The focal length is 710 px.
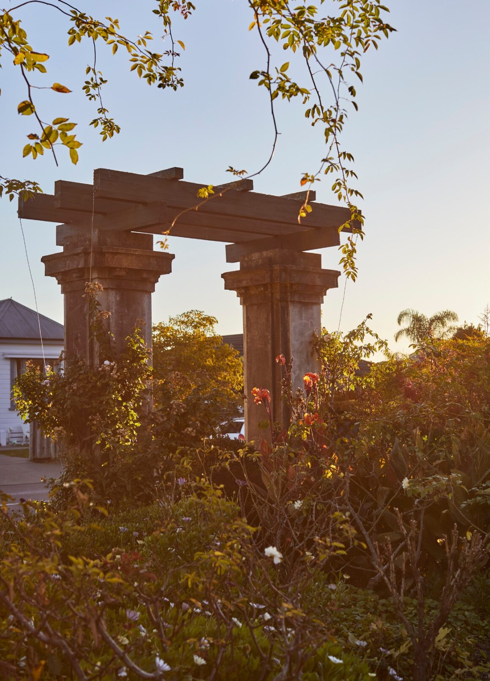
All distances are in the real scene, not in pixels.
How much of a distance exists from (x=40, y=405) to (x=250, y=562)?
573cm

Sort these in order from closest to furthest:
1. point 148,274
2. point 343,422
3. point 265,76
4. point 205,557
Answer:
point 205,557 → point 265,76 → point 343,422 → point 148,274

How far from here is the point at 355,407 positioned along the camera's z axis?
26.0ft

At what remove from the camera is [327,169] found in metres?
4.71

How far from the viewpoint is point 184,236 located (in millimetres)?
9945

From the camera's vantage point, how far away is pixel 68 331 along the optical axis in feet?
29.0

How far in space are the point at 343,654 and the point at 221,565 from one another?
3.33 ft

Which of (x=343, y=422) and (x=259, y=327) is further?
(x=259, y=327)

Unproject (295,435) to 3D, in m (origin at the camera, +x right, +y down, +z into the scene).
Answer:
(0.44, 0.82, 6.18)

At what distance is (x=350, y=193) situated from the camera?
475 centimetres

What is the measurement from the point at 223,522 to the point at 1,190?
399 centimetres

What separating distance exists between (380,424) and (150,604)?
3.25 meters

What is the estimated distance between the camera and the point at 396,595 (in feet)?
11.0

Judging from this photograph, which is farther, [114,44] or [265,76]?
[114,44]

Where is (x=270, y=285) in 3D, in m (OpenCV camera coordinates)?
(0.36, -0.77, 9.98)

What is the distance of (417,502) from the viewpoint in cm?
429

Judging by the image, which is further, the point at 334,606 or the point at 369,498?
the point at 369,498

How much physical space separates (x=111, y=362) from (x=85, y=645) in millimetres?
5572

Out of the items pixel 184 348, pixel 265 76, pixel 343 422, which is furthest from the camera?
pixel 184 348

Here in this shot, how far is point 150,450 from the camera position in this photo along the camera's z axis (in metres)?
7.49

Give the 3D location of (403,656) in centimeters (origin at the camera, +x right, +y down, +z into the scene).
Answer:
(85, 169, 382)

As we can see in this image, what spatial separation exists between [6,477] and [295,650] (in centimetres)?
1209

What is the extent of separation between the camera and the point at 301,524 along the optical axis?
17.8 ft
